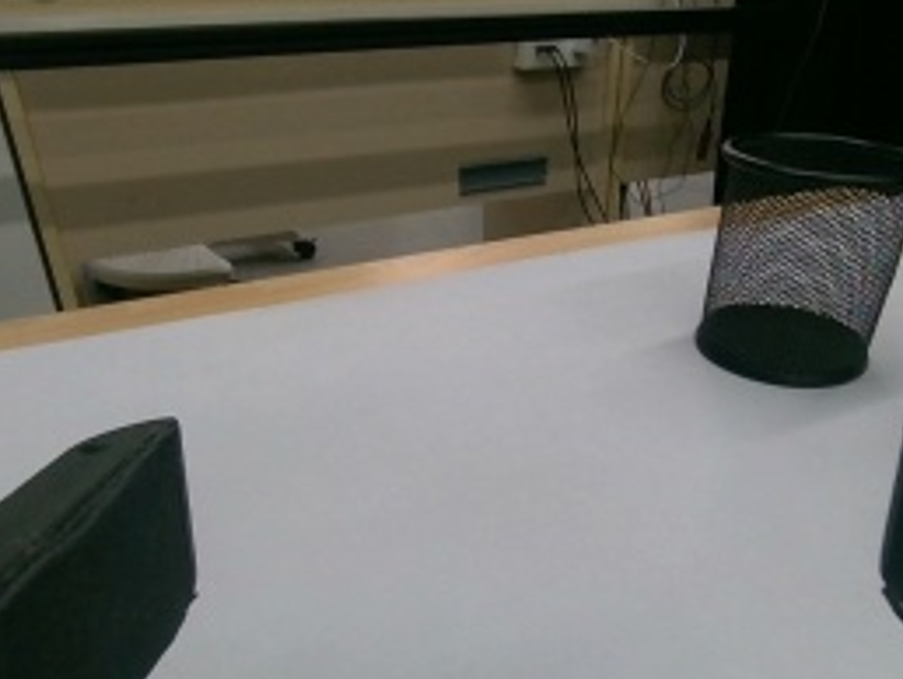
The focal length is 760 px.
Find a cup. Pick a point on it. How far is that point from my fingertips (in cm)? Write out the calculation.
Where the fingertips would meet: at (520, 453), depth ≈ 11.4 cm
Cup: at (817, 187), depth ≈ 31.4 cm
Ahead = object depth - fingertip depth = 31.4 - 11.4 = 20.0 cm
Right of the fingertips ≈ 14.0 cm
Down from the fingertips ≈ -9.7 cm
Straight-line distance = √(ahead² + right² + down²) = √(20.0² + 14.0² + (-9.7)²) = 26.3 cm
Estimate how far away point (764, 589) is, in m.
0.242
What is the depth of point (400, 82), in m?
1.443
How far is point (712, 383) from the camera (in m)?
0.359
